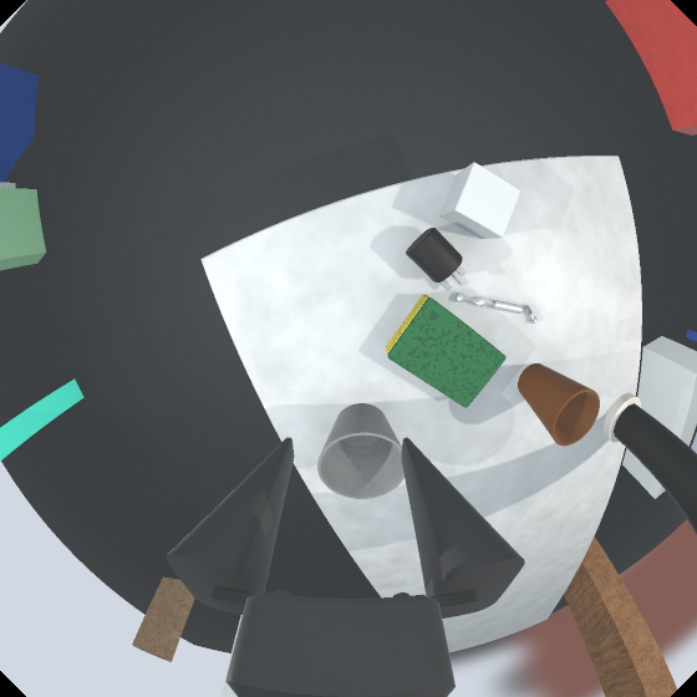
Let me know the depth of the cube at pixel (481,202).
The cube at pixel (481,202) sits about 22.3 centimeters away.

Please compare the cup at pixel (361,456) and the bolt at pixel (530,314) and say which is nearer to the camera.
The bolt is the nearer one.

Say whether the plug at pixel (437,258) is located less than 10 centimeters from the camera that shot this.
No.

For the sponge at pixel (444,351) and the spot at pixel (168,162), which is farther from the camera?
My answer is the spot at pixel (168,162).

When you look at this picture and think about how far things are from the camera, which would you say is nearer, the spot at pixel (493,505) or the spot at pixel (598,247)?
It's the spot at pixel (598,247).

Is it more than 200 centimeters from the camera to the spot at pixel (229,166)?
No.

